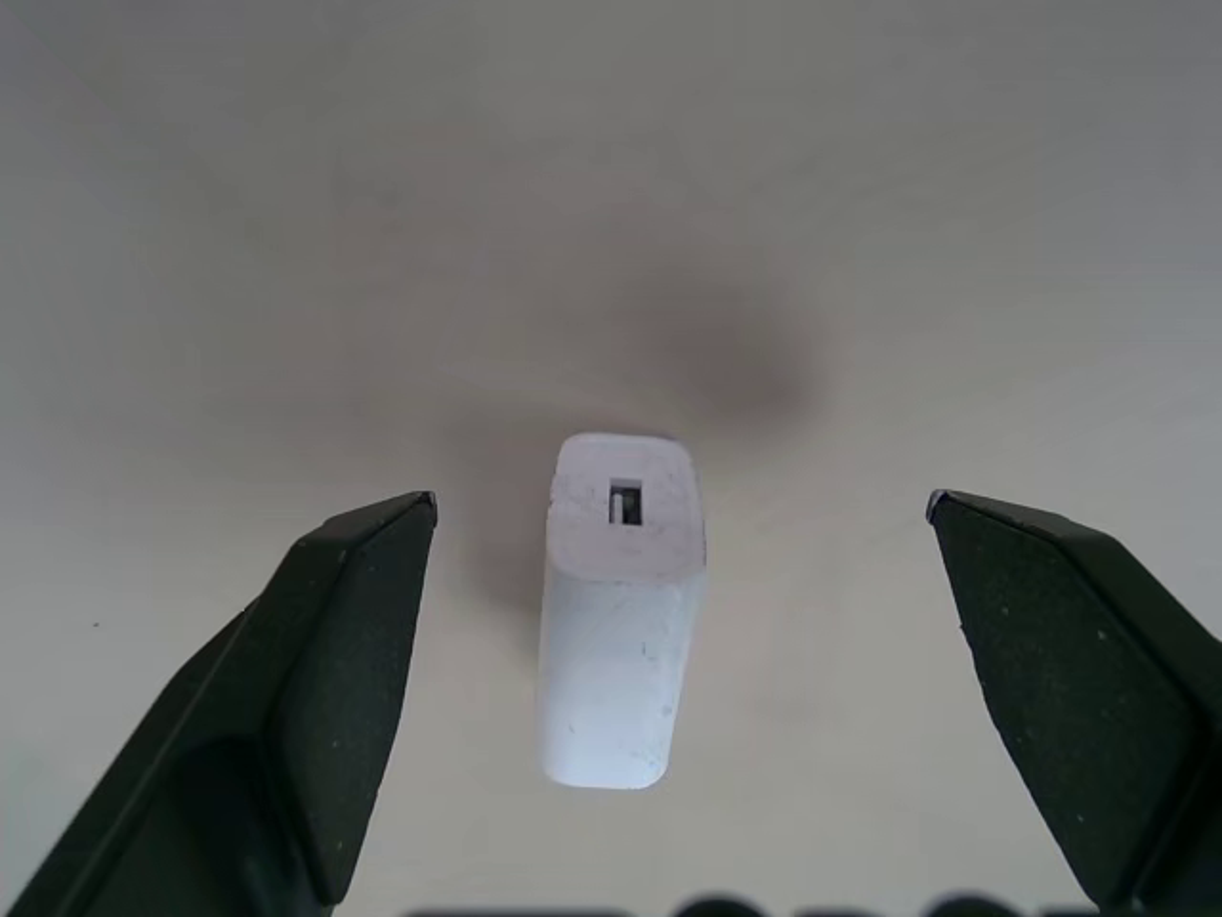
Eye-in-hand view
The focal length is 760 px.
longest side of the white charger seen at (615, 629) ... 50 millimeters
width of the white charger seen at (615, 629) in scene ... 19 millimeters
the white charger seen at (615, 629) observed depth ... 94 millimeters
